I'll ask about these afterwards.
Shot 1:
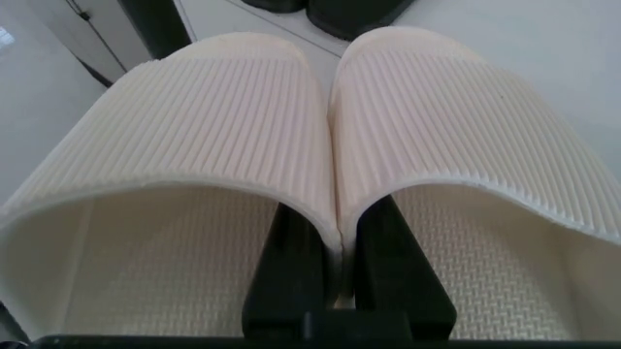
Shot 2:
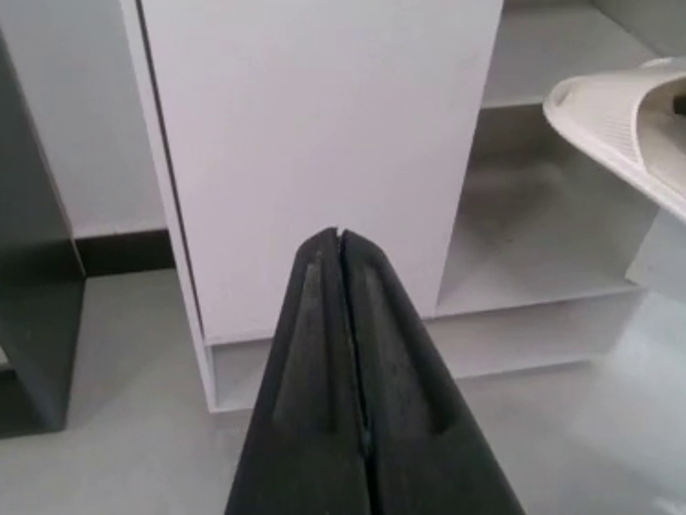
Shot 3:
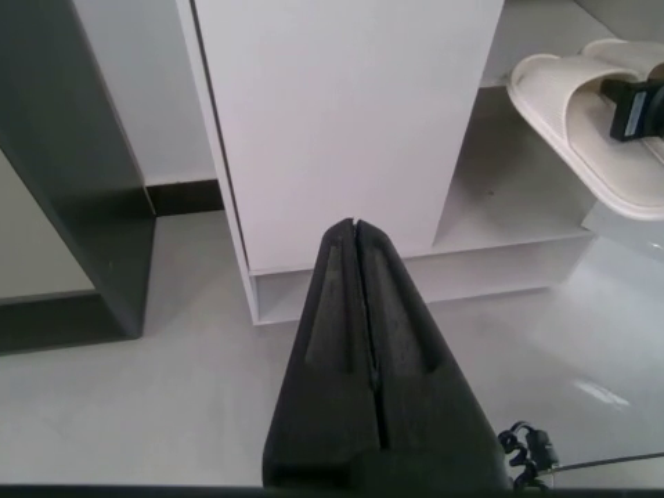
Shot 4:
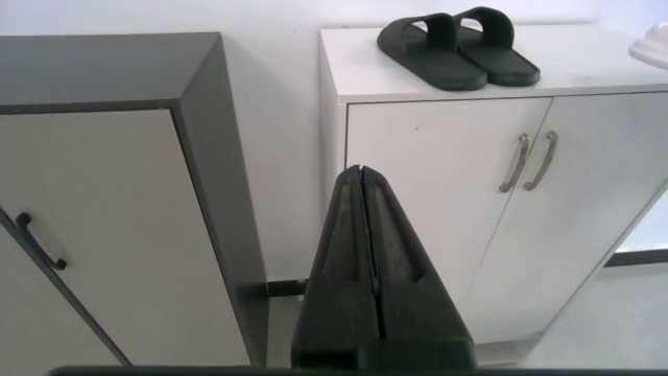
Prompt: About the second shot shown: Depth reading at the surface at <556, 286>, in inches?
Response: Its depth is about 27 inches.

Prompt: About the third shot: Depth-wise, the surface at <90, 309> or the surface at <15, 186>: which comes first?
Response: The surface at <15, 186>, it seems.

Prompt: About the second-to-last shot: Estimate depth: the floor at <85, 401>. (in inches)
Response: 24 inches.

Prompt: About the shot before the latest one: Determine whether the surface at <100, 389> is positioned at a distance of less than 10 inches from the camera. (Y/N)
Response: N

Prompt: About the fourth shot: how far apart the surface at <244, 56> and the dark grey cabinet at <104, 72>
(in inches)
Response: 9 inches

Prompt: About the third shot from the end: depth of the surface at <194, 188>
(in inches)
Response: Roughly 19 inches.

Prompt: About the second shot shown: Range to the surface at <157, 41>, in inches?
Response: Roughly 16 inches.

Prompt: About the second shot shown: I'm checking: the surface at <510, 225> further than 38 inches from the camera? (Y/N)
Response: N

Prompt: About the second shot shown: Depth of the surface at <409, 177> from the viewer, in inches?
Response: Somewhere near 21 inches.

